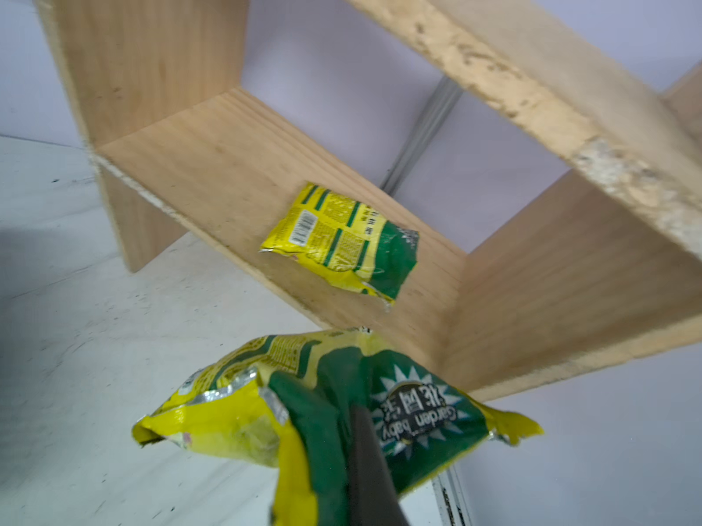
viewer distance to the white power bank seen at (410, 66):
not found
camera depth of the twin bag seen at (342, 241):
27.4 centimetres
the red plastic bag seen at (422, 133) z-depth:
not in frame
